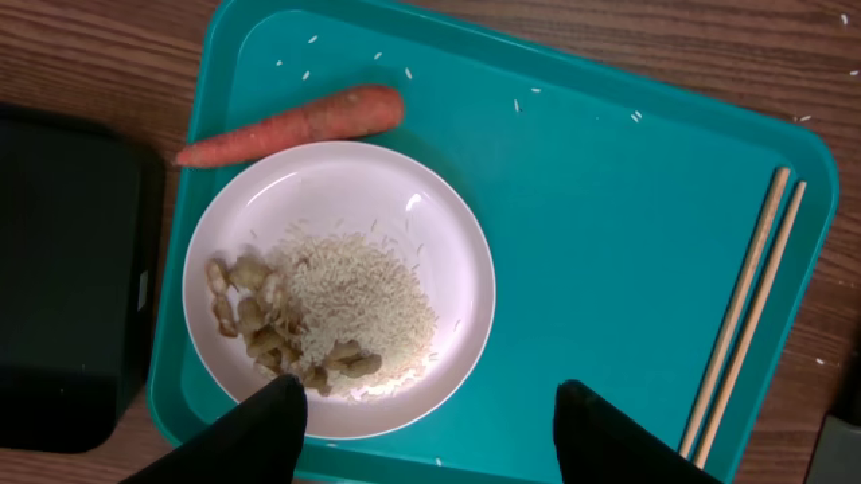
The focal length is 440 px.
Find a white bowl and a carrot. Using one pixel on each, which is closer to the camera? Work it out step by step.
White bowl: at (332, 186), depth ~ 26.4 cm
Carrot: at (359, 112), depth ~ 23.9 cm
Depths: 23.9 < 26.4
Answer: carrot
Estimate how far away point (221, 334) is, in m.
0.27
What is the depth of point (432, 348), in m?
0.29
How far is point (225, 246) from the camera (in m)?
0.26
